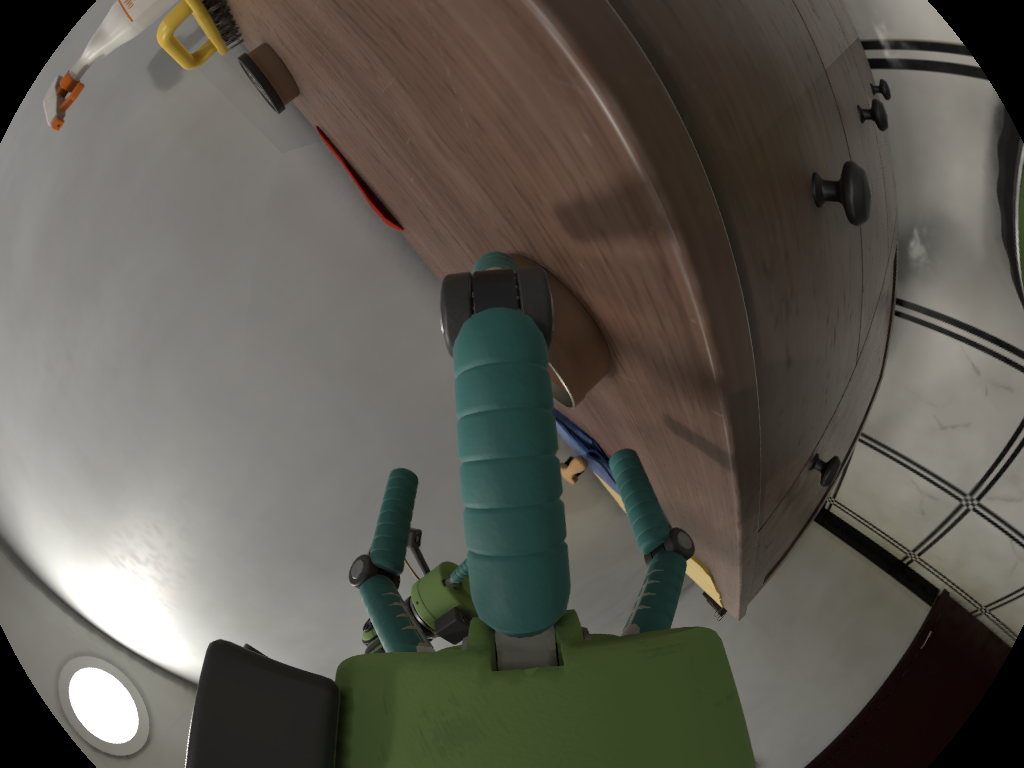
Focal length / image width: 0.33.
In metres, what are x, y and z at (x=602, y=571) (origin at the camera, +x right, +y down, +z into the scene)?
(0.281, 0.583, 0.925)

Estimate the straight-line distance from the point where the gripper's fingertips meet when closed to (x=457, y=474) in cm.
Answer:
48.3

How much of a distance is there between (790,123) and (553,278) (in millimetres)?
143

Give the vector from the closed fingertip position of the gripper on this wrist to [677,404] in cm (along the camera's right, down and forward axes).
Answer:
(6.8, -0.5, -0.6)

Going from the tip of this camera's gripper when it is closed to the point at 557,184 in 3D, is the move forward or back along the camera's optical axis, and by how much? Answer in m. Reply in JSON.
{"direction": "back", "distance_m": 0.048}

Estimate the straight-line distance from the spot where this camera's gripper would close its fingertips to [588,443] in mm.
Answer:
264

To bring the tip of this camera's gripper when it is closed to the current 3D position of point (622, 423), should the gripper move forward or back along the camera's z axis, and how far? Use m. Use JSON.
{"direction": "forward", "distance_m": 0.088}

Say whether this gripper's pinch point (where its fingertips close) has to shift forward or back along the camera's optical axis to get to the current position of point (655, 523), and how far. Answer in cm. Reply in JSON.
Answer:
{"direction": "back", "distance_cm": 2.1}

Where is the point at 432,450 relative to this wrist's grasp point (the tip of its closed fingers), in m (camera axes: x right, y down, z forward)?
(-0.130, 0.096, 0.415)

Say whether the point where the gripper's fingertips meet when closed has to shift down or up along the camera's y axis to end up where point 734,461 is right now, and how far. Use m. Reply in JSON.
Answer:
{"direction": "down", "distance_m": 0.018}

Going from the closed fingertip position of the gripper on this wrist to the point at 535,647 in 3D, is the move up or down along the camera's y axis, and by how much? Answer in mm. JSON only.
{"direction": "down", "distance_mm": 21}

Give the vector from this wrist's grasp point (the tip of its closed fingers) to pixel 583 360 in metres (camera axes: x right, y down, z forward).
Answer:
(0.031, -0.023, 0.007)

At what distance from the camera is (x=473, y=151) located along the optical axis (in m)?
0.102

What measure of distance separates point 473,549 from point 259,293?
1.589 ft

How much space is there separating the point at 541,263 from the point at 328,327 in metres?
0.386

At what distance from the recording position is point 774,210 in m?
0.095

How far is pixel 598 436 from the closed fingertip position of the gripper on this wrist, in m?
0.223

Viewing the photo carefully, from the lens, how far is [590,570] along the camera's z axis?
891 millimetres

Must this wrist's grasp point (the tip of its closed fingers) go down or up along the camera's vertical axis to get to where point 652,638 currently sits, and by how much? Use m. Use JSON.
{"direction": "down", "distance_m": 0.021}

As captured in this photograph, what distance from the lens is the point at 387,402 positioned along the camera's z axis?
48.9 centimetres
